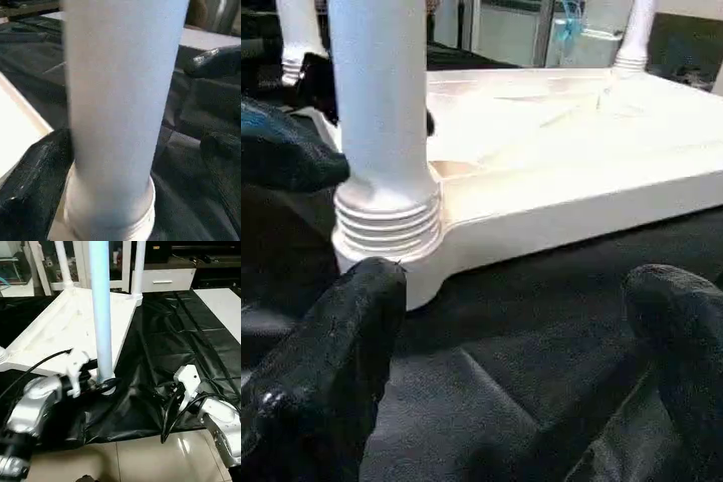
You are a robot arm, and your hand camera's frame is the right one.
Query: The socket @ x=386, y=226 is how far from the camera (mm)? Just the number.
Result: 187
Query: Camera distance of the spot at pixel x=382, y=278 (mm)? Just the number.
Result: 84
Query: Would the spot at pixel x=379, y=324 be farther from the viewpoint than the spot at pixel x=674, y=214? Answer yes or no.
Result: No
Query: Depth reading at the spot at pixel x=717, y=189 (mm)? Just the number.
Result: 315
